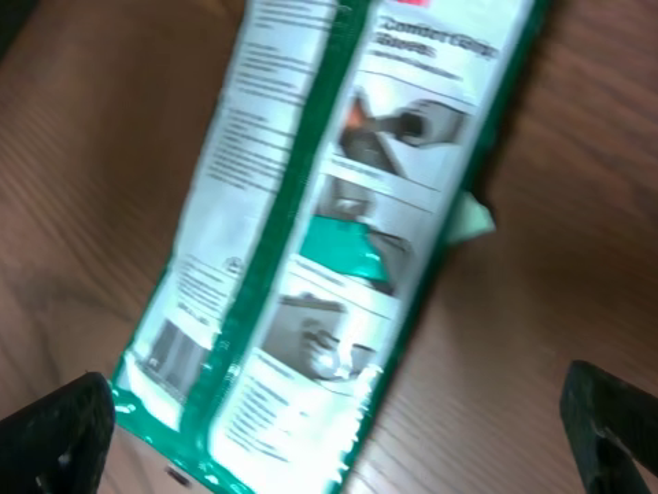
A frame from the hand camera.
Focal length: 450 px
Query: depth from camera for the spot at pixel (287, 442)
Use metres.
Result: 0.197 metres.
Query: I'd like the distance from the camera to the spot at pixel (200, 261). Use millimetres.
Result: Roughly 226 millimetres from the viewpoint.
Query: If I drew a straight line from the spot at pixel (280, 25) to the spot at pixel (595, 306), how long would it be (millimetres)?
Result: They're about 190 millimetres apart.
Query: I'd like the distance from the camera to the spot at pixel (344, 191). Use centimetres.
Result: It's roughly 19.3 centimetres from the lens.
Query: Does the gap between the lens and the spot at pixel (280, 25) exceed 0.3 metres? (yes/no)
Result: No
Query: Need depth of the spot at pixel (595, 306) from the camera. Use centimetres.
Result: The camera is 18.5 centimetres from the spot at pixel (595, 306).
